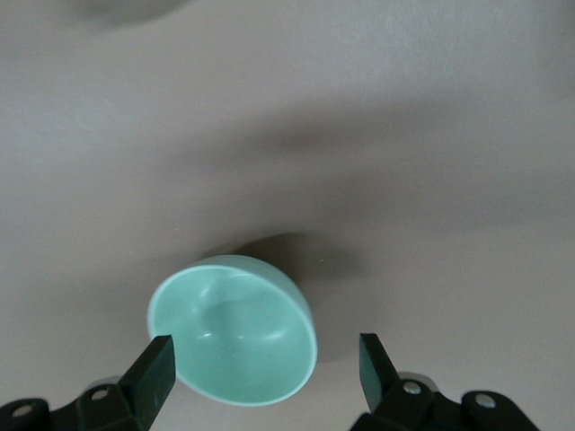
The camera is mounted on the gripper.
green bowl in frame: True
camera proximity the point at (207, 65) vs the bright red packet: Bright red packet not found
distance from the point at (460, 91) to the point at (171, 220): 0.240 m
